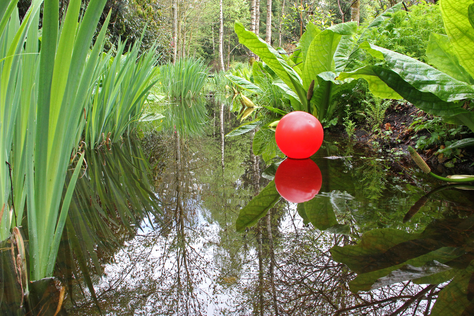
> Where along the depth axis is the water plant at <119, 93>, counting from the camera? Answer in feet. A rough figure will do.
7 ft
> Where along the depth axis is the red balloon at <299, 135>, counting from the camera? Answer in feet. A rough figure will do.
6 ft
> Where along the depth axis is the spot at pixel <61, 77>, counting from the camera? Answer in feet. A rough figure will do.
3 ft
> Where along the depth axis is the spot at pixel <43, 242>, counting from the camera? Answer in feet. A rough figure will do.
3 ft
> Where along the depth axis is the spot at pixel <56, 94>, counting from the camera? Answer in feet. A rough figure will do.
3 ft
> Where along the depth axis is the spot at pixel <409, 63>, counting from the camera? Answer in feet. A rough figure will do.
5 ft
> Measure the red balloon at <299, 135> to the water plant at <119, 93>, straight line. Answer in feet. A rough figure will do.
3 ft
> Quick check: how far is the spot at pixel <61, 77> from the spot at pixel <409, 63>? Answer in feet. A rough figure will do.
5 ft
